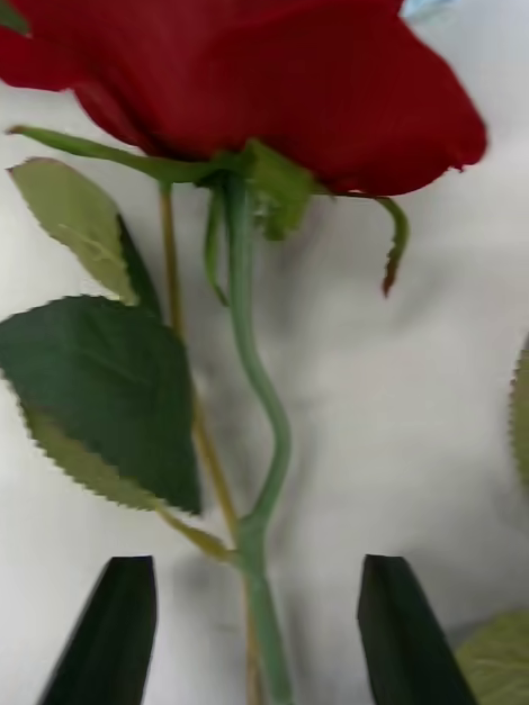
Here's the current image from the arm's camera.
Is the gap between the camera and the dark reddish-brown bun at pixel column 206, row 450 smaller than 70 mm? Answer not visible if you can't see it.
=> not visible
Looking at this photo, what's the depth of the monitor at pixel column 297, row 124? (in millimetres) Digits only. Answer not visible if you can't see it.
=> not visible
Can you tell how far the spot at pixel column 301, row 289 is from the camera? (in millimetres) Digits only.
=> 128
